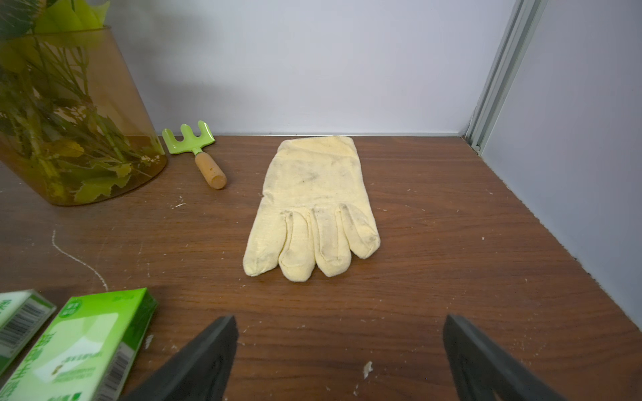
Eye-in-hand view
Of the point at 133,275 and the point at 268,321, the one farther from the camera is the point at 133,275.
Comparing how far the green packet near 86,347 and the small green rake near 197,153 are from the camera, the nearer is the green packet.
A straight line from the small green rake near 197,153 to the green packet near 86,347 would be 287 millimeters long.
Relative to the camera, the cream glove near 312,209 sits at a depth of 272 millimeters.
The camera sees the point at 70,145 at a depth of 262 millimeters.
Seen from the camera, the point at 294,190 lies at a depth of 304 millimeters.
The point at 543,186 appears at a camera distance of 335 millimeters.
